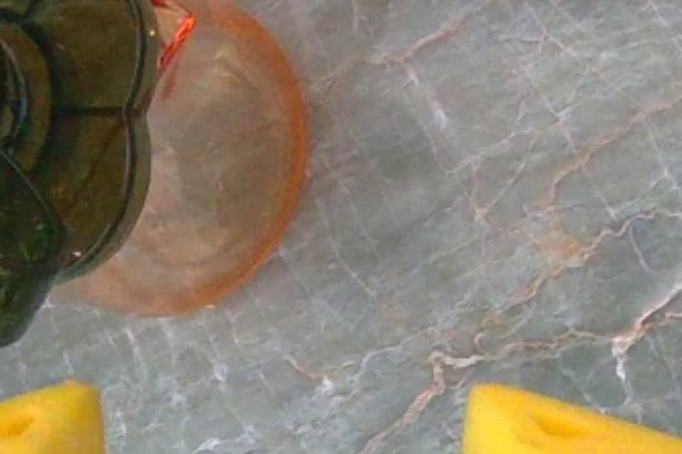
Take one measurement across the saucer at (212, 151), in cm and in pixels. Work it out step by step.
Actual span: about 10.4 cm
Edge pixels: (164, 316), (245, 11)
Apparent span = sqrt((245 - 164)^2 + (316 - 11)^2) = 316 px
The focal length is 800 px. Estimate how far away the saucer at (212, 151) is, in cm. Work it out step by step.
Depth = focal length * actual span / apparent span = 800 * 10.4 / 316 = 26.3 cm
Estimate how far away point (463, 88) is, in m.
0.232
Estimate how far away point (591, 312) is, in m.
0.209
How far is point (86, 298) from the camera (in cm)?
27.2
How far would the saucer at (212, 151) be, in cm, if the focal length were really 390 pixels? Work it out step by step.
Depth = focal length * actual span / apparent span = 390 * 10.4 / 316 = 12.8 cm
